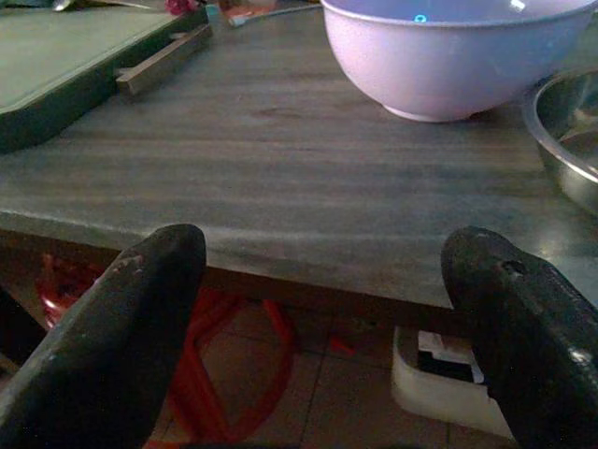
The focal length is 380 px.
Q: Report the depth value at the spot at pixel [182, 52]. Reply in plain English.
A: The z-distance from the camera to the spot at pixel [182, 52] is 0.311m.
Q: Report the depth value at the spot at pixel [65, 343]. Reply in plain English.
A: The z-distance from the camera to the spot at pixel [65, 343] is 0.056m.
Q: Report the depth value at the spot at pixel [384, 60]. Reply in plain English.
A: The z-distance from the camera to the spot at pixel [384, 60] is 0.174m.
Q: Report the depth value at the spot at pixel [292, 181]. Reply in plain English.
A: The z-distance from the camera to the spot at pixel [292, 181] is 0.177m.
